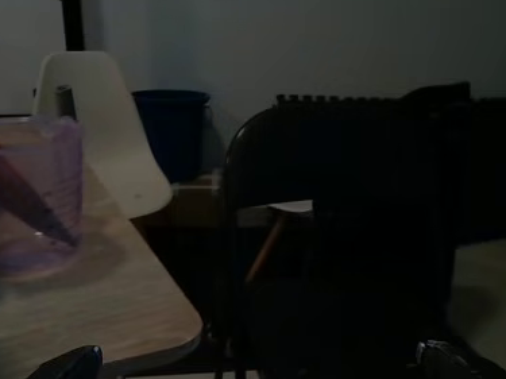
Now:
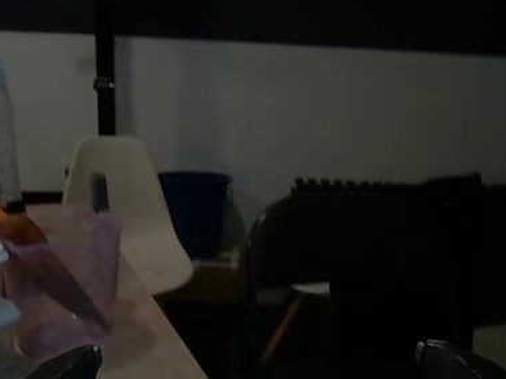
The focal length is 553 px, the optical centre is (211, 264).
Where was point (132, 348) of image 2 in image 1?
[102, 265]
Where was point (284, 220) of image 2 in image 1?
[264, 135]
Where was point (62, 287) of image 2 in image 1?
[20, 200]
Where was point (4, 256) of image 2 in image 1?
out of view
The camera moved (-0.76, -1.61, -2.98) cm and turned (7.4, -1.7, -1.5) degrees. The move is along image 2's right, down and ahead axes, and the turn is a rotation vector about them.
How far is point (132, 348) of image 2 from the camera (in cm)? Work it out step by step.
Same point in image 1: (102, 265)
Lens distortion: small
With the camera's turn undone = (102, 265) rotated by (-7.4, 1.7, 1.5) degrees = (117, 334)
Parallax in x = 117 − 132 = -15 px
Pixels from centre = 117 − 211 = -94 px
Depth = (focal length × move right − pixels from centre × move ahead) ÷ parallax = (553 × (-0.76) − (-94) × (-2.98)) ÷ (-15) = (-420.28 − 280.12) ÷ (-15) = -700.4 ÷ (-15) = 46.7 cm
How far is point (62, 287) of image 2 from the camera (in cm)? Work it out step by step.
Same point in image 1: (20, 200)
Lens distortion: small
With the camera's turn undone = (20, 200) rotated by (-7.4, 1.7, 1.5) degrees = (40, 267)
Parallax in x = 40 − 62 = -22 px
Pixels from centre = 40 − 211 = -171 px
Depth = (focal length × move right − pixels from centre × move ahead) ÷ parallax = (553 × (-0.76) − (-171) × (-2.98)) ÷ (-22) = (-420.28 − 509.58) ÷ (-22) = -929.86 ÷ (-22) = 42.3 cm
